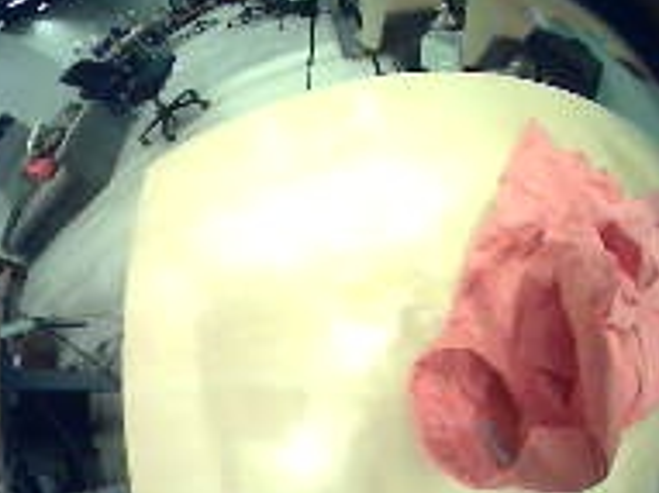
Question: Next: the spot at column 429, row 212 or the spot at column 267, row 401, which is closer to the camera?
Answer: spot at column 267, row 401

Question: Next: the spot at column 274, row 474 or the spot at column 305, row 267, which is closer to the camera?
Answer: spot at column 274, row 474

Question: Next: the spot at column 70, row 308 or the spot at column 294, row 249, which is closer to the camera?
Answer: spot at column 294, row 249

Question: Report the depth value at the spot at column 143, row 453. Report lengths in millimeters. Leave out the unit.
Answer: 175

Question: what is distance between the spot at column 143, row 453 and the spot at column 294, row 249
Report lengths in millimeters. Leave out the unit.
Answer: 290

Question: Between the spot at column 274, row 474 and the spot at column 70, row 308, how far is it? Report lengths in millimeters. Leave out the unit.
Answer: 2460

